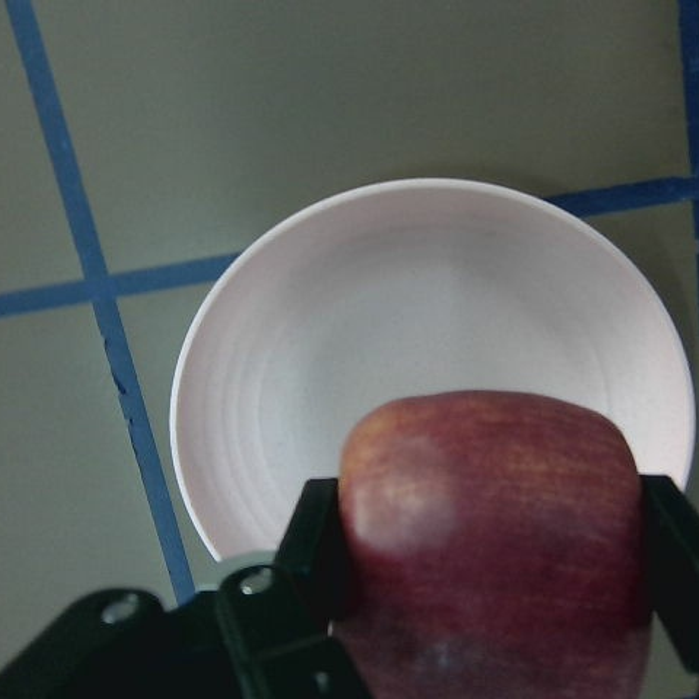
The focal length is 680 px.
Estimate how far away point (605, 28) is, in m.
0.243
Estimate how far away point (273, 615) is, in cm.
10.0
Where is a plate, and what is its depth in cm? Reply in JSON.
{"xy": [408, 287], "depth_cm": 26.1}
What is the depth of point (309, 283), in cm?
25.4
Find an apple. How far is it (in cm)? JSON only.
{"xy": [490, 503], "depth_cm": 13.1}
